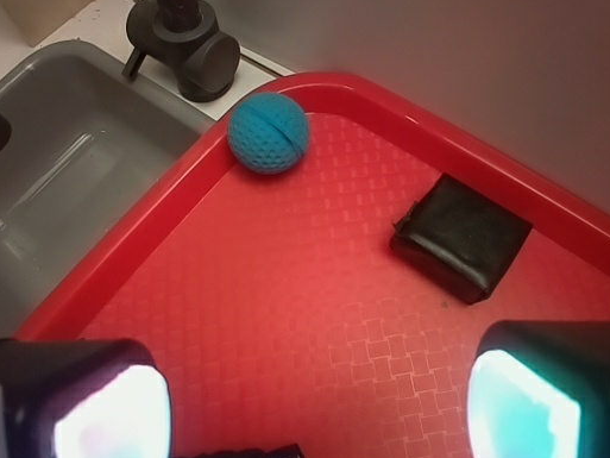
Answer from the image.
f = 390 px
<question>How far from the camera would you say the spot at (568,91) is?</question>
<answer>Approximately 152 mm</answer>
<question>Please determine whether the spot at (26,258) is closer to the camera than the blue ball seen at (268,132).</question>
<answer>No</answer>
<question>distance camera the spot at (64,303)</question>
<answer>Approximately 176 mm</answer>
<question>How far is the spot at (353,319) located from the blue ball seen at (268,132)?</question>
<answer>Approximately 95 mm</answer>
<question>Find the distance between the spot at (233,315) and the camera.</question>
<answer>Approximately 183 mm</answer>
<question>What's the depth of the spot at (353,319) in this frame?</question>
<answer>Approximately 180 mm</answer>
